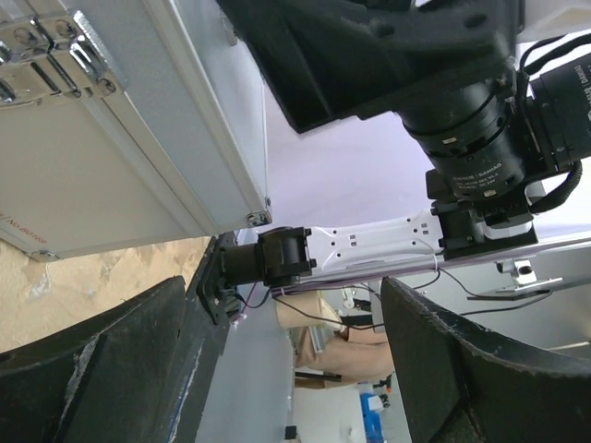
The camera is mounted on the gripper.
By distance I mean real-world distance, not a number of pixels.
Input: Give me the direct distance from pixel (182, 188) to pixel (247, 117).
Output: 5.3 centimeters
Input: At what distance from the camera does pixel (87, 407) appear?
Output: 7.8 centimeters
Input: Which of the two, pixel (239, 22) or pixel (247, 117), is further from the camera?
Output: pixel (247, 117)
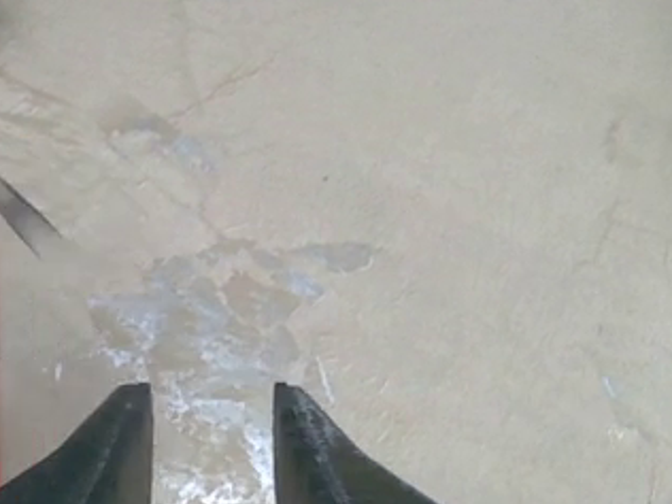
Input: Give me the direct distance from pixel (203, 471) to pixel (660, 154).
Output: 25.0 centimeters
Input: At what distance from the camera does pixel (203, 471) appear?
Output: 29.6 centimeters
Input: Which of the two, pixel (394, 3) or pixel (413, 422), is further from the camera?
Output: pixel (394, 3)
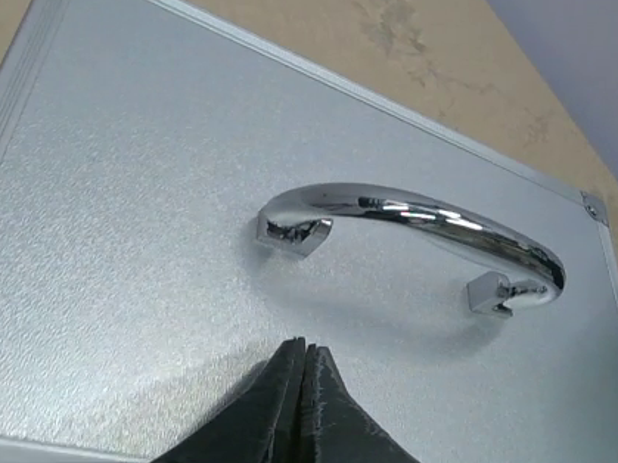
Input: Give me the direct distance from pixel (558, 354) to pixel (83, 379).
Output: 15.9 centimeters
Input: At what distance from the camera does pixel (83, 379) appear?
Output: 12.3 centimeters
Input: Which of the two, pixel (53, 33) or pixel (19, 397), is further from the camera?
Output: pixel (53, 33)
